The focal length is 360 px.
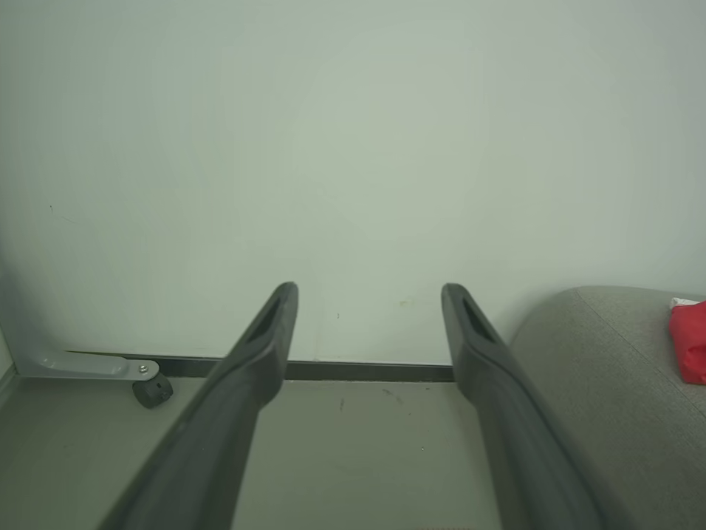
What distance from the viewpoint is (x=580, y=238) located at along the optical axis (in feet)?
2.14

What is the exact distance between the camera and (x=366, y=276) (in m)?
0.64

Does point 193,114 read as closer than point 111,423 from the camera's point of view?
Yes

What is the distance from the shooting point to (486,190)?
1.915 feet

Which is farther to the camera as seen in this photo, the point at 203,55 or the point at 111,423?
the point at 111,423

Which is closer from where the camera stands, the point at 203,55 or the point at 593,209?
the point at 203,55

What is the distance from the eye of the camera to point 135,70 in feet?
1.45

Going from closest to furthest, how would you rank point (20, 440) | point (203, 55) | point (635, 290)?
point (203, 55), point (20, 440), point (635, 290)

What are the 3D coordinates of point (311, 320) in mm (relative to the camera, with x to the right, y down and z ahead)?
(-77, 105, 671)

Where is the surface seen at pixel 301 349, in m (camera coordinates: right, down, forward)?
(-0.100, 0.167, 0.703)

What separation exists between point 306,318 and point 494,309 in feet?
1.24

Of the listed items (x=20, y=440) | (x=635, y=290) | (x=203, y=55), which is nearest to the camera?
(x=203, y=55)

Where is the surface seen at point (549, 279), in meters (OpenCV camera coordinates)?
(0.394, 0.030, 0.697)

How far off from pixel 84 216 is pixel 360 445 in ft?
1.87

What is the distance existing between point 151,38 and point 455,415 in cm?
79.6

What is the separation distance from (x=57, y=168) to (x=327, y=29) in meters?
0.39

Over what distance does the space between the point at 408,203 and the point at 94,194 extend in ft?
1.48

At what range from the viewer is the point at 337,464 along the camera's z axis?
598 millimetres

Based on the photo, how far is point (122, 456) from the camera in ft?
1.77

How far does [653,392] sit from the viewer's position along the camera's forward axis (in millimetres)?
453

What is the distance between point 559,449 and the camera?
0.08 m

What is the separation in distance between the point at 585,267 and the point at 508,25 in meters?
0.47

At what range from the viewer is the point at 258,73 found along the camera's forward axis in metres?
0.46
